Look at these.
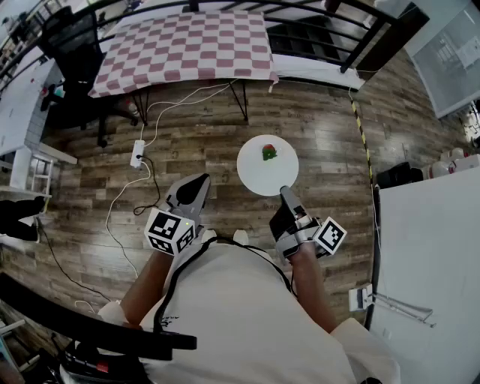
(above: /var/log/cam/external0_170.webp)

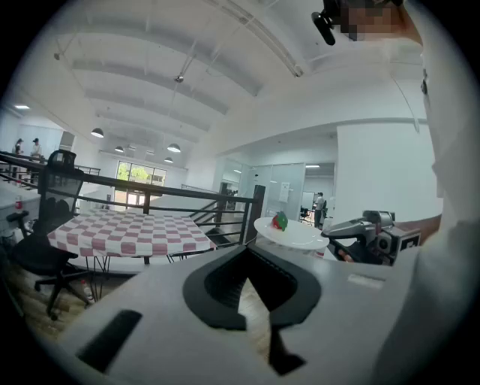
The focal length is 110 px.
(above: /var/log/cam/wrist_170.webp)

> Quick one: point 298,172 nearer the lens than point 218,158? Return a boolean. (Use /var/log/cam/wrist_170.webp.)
true
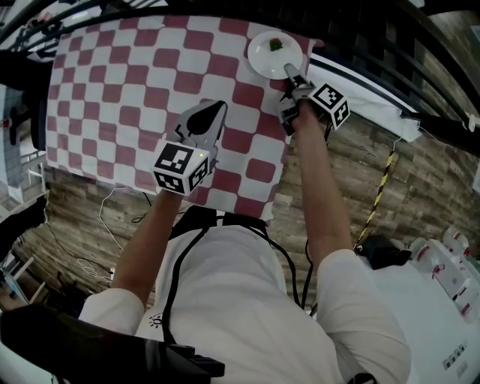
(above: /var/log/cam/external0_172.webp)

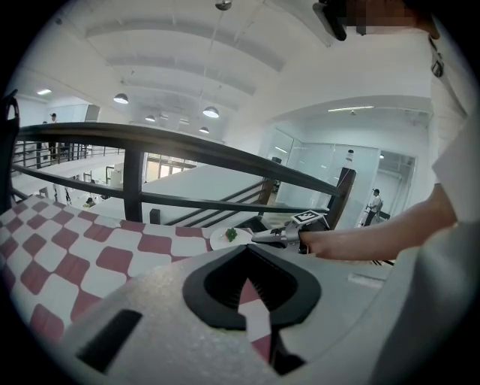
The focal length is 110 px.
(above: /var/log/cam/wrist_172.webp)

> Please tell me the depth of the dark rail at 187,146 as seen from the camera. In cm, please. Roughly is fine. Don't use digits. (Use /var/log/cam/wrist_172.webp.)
thirty-five centimetres
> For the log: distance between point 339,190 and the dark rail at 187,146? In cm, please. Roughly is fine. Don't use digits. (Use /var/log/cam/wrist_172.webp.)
one hundred thirty-six centimetres
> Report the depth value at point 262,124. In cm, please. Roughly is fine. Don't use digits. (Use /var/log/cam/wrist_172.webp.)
two hundred ninety-six centimetres
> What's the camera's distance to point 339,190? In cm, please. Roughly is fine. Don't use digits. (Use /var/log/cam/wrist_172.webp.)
ninety-eight centimetres
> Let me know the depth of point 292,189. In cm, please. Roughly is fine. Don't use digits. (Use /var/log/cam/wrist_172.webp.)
four hundred twenty-one centimetres
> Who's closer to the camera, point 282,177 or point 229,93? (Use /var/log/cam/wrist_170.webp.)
point 229,93
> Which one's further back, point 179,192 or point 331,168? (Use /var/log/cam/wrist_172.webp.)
point 331,168
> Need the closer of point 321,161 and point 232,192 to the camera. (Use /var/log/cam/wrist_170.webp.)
point 321,161
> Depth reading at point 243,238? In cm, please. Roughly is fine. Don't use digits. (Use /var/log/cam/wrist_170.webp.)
two hundred one centimetres
